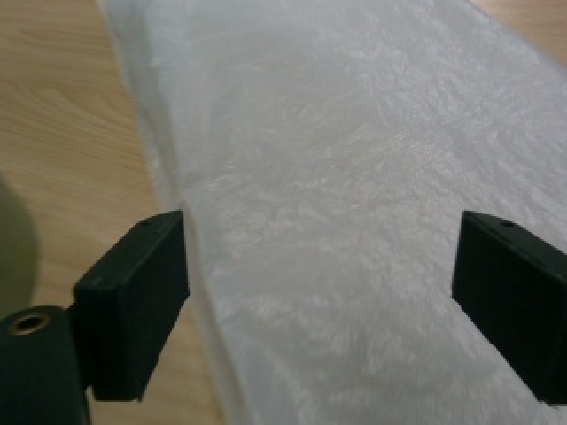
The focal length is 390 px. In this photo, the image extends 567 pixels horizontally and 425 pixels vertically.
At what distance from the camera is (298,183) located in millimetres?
179

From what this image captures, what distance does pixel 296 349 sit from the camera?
0.14 metres

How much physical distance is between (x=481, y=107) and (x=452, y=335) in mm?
125

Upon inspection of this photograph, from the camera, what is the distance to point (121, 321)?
0.223 ft

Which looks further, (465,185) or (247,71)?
(247,71)

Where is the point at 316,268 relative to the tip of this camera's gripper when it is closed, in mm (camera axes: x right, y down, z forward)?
(3, 16, 41)

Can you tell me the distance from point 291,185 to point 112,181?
8.7cm

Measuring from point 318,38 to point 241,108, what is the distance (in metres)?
0.08

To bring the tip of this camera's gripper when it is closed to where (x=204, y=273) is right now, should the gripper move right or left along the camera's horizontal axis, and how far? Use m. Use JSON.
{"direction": "left", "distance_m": 0.042}

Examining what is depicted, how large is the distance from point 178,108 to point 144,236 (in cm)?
14.5

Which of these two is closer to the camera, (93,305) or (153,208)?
(93,305)

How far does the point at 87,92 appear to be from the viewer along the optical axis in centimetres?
22.7

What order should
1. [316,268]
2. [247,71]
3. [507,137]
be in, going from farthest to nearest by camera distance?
[247,71] > [507,137] > [316,268]

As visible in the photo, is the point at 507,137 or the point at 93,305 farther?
the point at 507,137

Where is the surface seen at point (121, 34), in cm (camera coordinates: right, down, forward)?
(-11.0, -12.1, 26.0)

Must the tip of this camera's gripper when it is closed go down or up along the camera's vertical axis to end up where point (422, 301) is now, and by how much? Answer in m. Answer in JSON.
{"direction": "down", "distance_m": 0.027}

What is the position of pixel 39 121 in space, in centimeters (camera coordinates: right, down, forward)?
(-13.7, -5.1, 21.6)

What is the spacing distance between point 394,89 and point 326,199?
0.08m

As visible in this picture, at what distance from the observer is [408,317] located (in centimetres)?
14.0

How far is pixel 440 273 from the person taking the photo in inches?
5.88

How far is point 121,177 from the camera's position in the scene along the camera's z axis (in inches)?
7.42

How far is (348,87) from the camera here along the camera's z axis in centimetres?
21.4

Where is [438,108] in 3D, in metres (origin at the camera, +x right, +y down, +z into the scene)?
(0.081, -0.054, 0.200)

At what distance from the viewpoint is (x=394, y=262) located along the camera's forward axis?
15.3 cm

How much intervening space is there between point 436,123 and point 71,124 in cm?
19.5

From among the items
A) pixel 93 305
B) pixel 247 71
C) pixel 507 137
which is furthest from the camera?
pixel 247 71

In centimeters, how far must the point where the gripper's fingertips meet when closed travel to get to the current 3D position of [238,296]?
5.3
